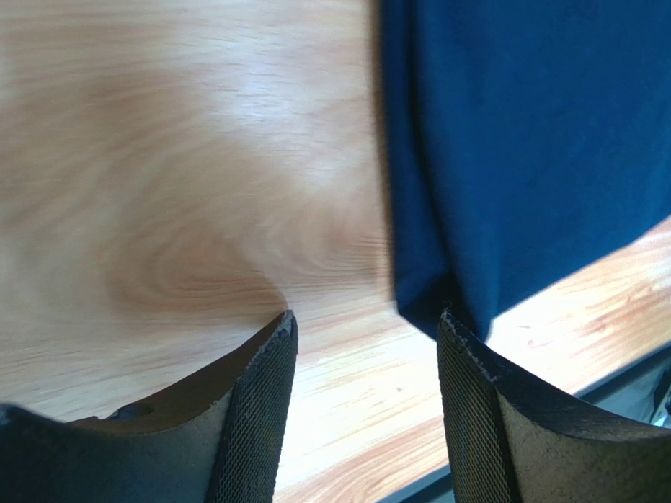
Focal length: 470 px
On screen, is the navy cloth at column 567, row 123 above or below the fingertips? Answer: Above.
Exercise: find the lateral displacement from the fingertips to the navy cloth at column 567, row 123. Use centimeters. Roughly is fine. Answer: 7 cm right.
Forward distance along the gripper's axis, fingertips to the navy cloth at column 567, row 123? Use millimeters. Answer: 68 mm.
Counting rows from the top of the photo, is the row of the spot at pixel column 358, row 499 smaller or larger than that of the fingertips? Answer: Larger.
